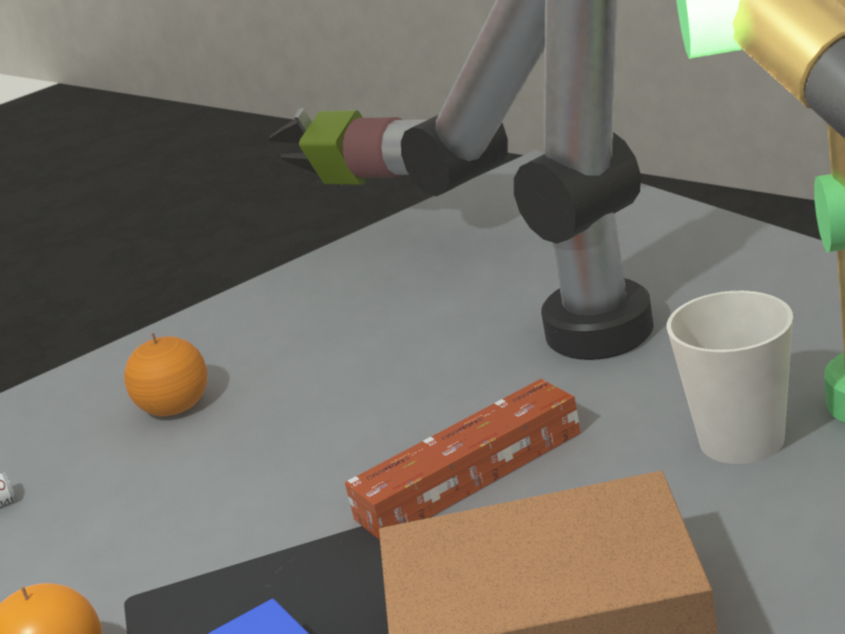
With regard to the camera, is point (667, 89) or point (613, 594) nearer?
point (613, 594)

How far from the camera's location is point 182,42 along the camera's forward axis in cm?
474.1

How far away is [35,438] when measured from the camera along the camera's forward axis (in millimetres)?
1333

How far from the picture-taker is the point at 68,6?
5102 millimetres

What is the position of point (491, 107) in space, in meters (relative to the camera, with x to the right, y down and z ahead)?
(0.062, -0.189, 1.331)

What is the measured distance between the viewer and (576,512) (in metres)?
0.971

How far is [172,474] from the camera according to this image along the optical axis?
4.049 feet

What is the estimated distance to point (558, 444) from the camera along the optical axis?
3.805 ft

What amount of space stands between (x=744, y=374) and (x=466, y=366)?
31.8 centimetres

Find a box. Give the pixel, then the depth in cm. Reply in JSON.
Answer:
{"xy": [464, 457], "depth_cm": 110.9}

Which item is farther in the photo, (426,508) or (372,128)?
(372,128)

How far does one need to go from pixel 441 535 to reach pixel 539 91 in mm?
2903

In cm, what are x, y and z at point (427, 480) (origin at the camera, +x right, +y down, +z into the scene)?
(0.4, 12.1, 109.6)

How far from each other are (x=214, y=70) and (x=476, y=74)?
11.529 feet

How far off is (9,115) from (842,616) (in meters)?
4.634

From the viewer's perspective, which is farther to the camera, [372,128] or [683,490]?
[372,128]

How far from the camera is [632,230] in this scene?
58.27 inches

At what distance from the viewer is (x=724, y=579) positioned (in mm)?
983
